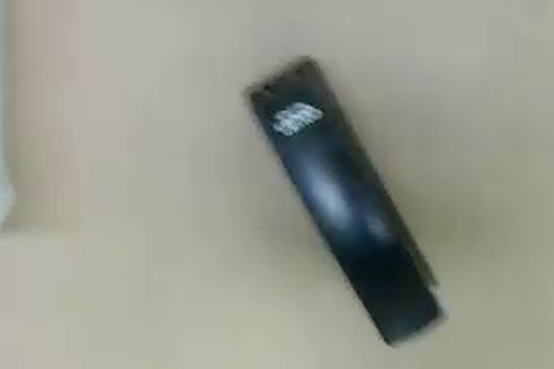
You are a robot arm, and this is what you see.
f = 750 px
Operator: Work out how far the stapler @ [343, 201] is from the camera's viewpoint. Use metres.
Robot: 0.274m
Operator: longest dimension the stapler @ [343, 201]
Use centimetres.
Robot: 11.4cm
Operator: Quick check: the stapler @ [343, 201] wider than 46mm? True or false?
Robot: False
